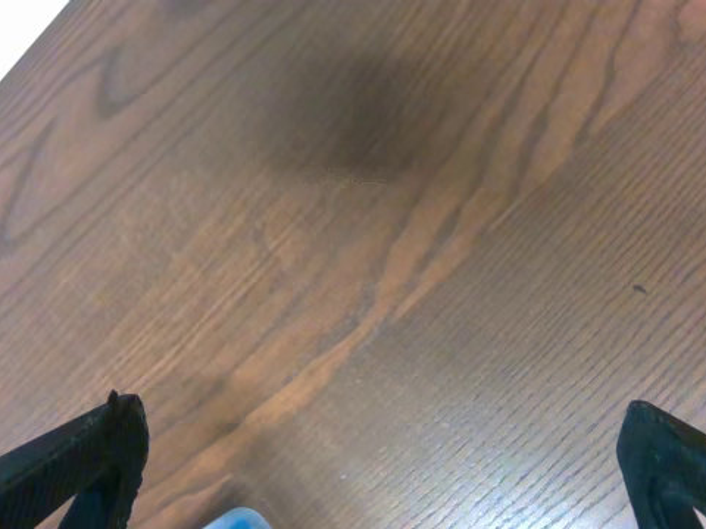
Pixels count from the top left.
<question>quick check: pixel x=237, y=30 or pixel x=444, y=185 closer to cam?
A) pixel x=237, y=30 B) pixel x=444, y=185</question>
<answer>B</answer>
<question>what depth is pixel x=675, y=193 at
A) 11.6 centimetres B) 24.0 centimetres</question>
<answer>B</answer>
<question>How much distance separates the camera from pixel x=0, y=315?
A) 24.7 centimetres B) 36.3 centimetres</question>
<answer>B</answer>
